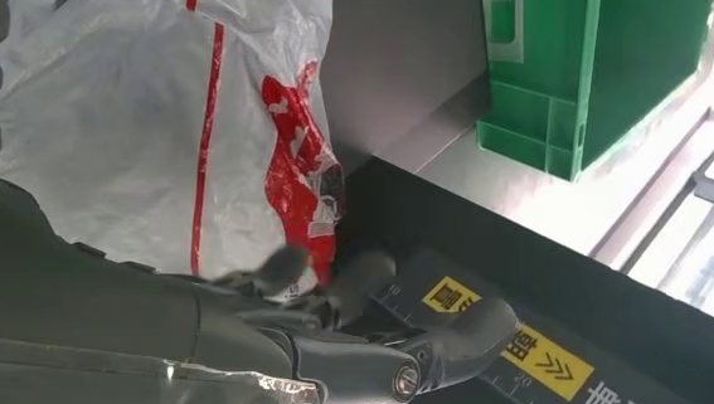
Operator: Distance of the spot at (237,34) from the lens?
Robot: The spot at (237,34) sits about 226mm away.
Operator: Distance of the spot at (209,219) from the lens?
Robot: The spot at (209,219) sits about 234mm away.
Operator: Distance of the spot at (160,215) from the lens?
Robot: The spot at (160,215) sits about 223mm away.
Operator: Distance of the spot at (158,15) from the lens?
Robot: The spot at (158,15) sits about 215mm away.
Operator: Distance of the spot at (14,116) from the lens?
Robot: The spot at (14,116) sits about 200mm away.
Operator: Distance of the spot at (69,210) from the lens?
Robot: The spot at (69,210) sits about 208mm away.
